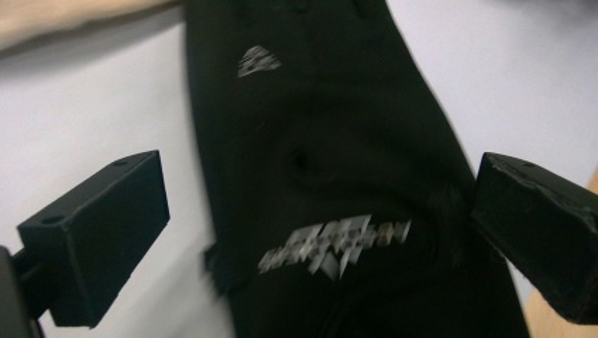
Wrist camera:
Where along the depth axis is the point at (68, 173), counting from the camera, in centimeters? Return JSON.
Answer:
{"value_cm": 13.3}
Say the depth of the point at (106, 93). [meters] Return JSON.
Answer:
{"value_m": 0.149}
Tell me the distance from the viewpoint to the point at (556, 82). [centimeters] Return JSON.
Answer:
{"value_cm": 17.8}
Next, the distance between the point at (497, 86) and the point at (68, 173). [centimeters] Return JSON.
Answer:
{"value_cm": 22.2}
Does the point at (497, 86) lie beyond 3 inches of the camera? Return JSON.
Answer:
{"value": true}
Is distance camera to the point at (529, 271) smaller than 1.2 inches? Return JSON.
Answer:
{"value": false}
